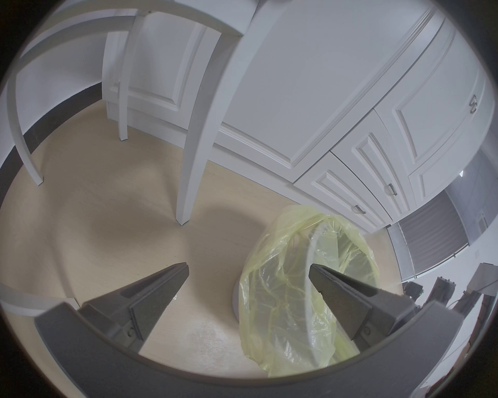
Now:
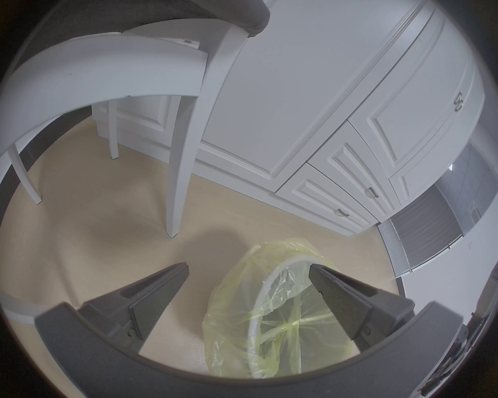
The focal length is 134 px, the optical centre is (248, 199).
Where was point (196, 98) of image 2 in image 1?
[240, 38]
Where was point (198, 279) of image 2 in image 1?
[209, 272]
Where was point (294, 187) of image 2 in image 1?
[314, 178]
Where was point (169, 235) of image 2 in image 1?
[179, 222]
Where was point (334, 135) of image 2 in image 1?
[360, 124]
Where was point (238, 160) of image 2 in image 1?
[258, 145]
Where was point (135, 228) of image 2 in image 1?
[142, 213]
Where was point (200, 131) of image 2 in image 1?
[235, 84]
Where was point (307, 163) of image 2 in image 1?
[330, 152]
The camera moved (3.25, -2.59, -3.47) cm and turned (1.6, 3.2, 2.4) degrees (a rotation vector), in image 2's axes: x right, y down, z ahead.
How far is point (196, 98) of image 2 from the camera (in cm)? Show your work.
In image 1: (240, 38)
Lens distortion: too large to triangulate
Estimated depth ≈ 9.9 cm
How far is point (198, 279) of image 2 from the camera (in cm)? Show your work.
In image 1: (209, 272)
Lens distortion: too large to triangulate
Estimated depth ≈ 30.6 cm
